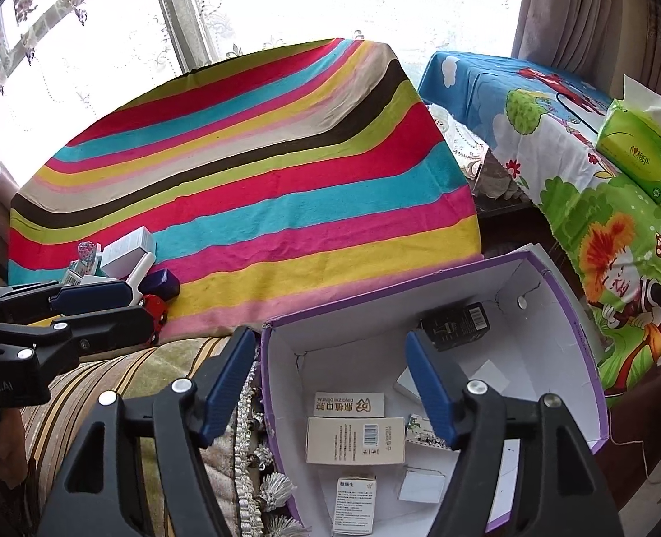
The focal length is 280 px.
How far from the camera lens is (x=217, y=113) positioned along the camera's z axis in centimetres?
54.0

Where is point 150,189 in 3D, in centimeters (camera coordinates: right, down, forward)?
(-34.5, -14.8, 43.6)

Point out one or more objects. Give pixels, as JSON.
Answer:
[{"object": "purple box", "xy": [575, 338]}]

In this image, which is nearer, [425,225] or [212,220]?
[425,225]

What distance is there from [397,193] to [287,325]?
212 millimetres

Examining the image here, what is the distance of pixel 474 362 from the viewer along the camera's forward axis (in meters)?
0.304

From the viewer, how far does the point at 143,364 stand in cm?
19.7

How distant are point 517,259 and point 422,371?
24.5cm

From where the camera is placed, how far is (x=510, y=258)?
255 mm

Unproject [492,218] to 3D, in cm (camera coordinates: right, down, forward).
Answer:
(66.9, -20.1, 99.9)

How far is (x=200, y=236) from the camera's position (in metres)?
0.337

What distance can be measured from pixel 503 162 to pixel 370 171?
10.03 inches

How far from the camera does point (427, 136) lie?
1.063ft

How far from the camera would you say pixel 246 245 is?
12.54 inches

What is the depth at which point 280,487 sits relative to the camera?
0.511 ft

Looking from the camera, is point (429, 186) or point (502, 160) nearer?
point (429, 186)

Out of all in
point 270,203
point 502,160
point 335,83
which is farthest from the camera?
point 335,83

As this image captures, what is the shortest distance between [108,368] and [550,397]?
324mm
